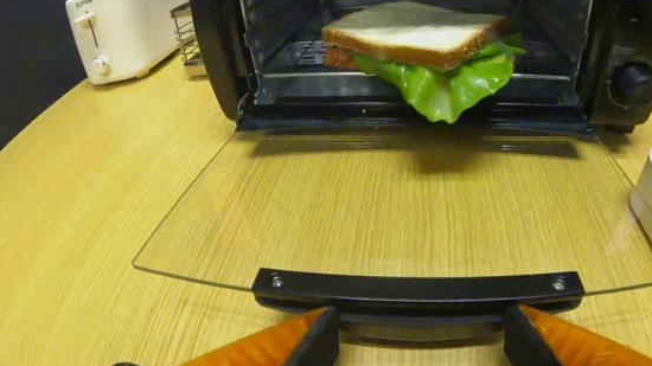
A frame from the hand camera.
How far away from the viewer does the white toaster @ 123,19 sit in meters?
~0.412 m
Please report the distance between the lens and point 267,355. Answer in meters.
~0.114 m
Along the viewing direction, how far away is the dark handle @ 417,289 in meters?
~0.145 m
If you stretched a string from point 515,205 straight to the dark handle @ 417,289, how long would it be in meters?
~0.117 m
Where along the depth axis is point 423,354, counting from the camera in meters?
~0.161 m
